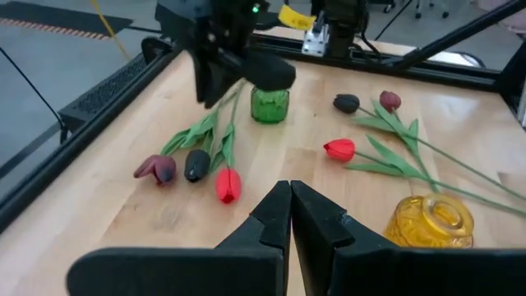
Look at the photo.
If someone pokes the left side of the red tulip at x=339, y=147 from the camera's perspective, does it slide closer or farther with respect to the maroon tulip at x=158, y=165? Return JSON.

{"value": "farther"}

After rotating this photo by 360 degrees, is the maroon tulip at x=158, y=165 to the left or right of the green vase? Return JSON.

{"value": "left"}

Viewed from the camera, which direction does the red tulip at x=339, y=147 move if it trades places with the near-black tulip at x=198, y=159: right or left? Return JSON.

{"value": "left"}

